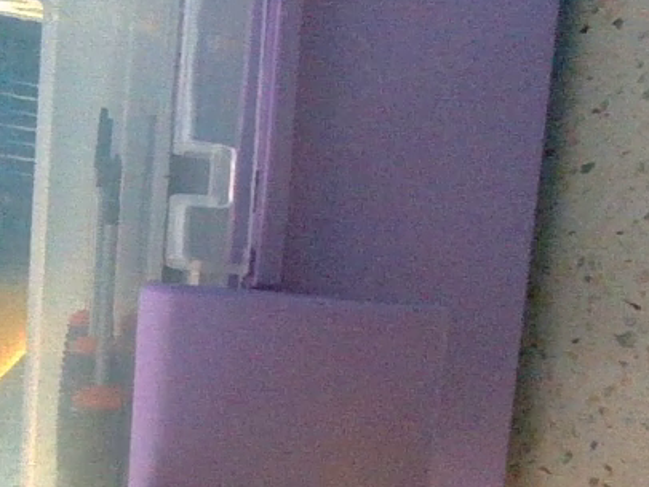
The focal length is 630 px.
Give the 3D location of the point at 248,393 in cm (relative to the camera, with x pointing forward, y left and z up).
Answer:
(9.1, 1.1, -2.2)

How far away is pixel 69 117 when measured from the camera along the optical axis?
113 millimetres

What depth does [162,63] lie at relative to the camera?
0.111m

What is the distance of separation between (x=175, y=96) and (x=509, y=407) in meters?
0.093

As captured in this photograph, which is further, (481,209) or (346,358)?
(481,209)

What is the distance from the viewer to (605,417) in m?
0.131

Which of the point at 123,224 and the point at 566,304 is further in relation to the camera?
the point at 566,304

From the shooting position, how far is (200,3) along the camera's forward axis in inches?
4.30

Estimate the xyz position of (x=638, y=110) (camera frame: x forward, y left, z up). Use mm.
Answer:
(133, -65, 27)

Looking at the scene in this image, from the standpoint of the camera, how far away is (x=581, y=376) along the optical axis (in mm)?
138

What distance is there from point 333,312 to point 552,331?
2.94 inches

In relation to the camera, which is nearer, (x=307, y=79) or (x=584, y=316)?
(x=307, y=79)

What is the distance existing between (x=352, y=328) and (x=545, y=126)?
0.088m

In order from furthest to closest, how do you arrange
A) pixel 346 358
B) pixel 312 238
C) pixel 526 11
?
pixel 526 11 > pixel 312 238 > pixel 346 358

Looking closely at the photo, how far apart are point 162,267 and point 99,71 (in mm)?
37

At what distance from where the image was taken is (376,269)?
121 mm

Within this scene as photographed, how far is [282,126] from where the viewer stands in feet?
0.364

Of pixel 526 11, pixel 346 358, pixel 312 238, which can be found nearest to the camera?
pixel 346 358

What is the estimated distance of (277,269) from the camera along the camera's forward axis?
110 millimetres

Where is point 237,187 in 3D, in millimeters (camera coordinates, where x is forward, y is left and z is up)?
(109, 15, 10)

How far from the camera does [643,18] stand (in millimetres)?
135

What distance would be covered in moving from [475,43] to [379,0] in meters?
0.023

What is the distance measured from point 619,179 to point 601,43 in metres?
0.031
